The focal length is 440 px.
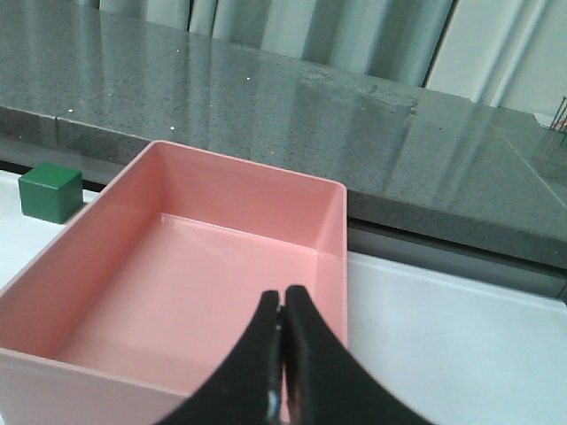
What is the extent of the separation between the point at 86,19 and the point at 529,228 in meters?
0.964

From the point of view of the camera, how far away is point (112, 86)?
671 mm

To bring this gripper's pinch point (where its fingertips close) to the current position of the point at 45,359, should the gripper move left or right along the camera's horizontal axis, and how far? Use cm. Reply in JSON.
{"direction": "left", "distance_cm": 14.2}

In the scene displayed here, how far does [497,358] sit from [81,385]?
16.59 inches

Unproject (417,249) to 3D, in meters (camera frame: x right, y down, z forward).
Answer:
(0.183, 0.063, 0.583)

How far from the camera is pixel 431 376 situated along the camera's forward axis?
1.440 ft

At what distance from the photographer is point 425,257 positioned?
58.8cm

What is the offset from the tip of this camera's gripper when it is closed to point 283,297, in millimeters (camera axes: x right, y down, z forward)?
(-1, 56, 286)

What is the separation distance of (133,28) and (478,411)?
3.248 ft

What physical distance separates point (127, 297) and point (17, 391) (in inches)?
6.44

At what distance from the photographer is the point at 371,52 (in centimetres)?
110.7

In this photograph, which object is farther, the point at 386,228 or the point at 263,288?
the point at 386,228

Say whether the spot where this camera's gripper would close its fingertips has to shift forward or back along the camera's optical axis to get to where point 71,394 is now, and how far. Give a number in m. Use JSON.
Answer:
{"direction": "forward", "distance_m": 0.152}

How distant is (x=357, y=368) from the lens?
76mm

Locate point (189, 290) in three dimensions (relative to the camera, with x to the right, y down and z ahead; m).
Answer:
(-0.097, 0.094, 0.462)

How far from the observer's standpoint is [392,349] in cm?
46.0

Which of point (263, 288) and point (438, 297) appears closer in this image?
point (263, 288)

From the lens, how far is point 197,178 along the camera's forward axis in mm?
538

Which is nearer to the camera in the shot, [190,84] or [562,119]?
[190,84]

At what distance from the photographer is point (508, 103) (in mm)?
1118

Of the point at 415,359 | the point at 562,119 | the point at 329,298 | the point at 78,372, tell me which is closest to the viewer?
the point at 78,372

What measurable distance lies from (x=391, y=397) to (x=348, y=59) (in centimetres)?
114.6

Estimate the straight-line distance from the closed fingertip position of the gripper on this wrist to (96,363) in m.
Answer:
0.315

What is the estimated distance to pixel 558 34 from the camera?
1.031 meters

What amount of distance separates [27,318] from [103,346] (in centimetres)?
8.1

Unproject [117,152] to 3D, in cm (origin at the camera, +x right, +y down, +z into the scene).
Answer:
(-20.6, -6.3, 55.4)

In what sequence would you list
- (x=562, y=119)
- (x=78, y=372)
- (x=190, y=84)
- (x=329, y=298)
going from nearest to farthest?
(x=78, y=372), (x=329, y=298), (x=190, y=84), (x=562, y=119)
